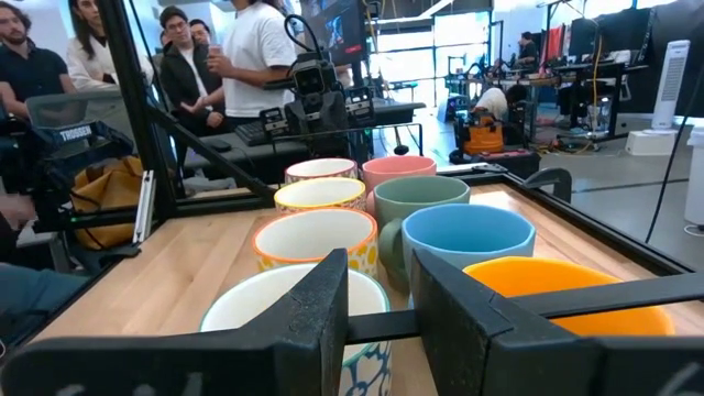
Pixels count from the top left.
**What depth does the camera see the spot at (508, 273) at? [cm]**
19.8

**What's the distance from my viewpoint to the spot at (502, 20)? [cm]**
456.1

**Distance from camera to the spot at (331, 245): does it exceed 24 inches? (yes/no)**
No

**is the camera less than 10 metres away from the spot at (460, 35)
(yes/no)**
Yes

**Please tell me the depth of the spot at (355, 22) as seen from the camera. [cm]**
109.8

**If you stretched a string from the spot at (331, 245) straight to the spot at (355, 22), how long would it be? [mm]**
1012

